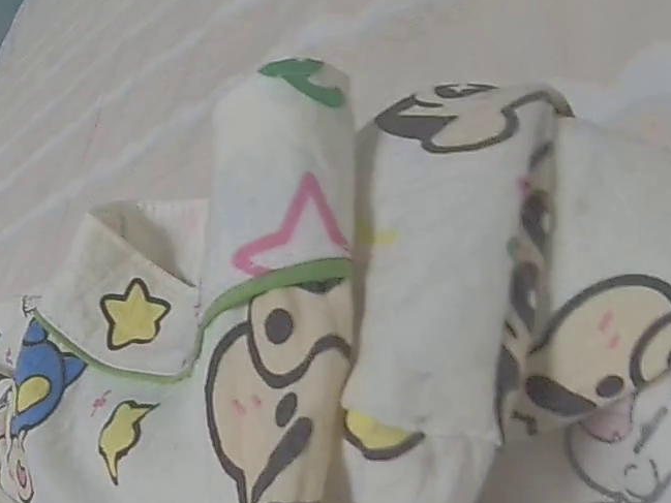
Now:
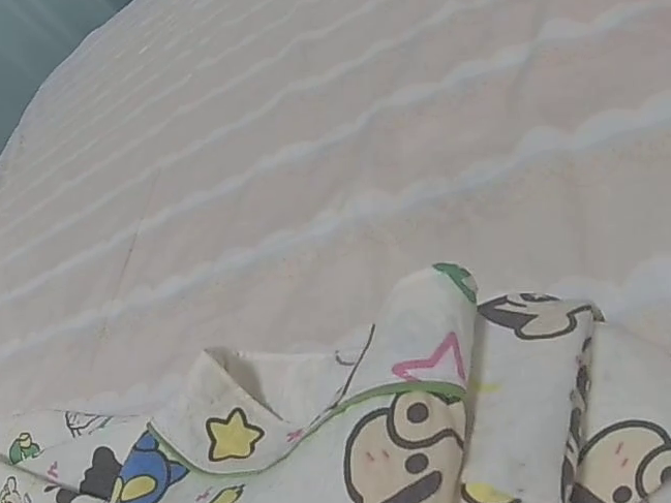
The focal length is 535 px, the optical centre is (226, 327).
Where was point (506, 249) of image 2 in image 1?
[468, 55]
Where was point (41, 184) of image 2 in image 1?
[26, 78]
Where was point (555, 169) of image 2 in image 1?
out of view
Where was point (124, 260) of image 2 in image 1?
[88, 136]
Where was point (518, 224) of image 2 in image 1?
[485, 27]
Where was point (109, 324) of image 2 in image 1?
[69, 203]
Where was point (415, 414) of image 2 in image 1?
moved
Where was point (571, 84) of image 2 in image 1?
out of view
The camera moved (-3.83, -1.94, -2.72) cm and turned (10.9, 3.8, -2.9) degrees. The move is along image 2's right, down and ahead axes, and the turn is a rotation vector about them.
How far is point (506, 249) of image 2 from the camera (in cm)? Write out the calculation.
Match in image 1: (468, 55)
Lens distortion: too large to triangulate
Estimated depth ≈ 18.2 cm
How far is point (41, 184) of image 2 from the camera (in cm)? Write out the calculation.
Match in image 1: (26, 78)
Lens distortion: too large to triangulate
Estimated depth ≈ 69.5 cm
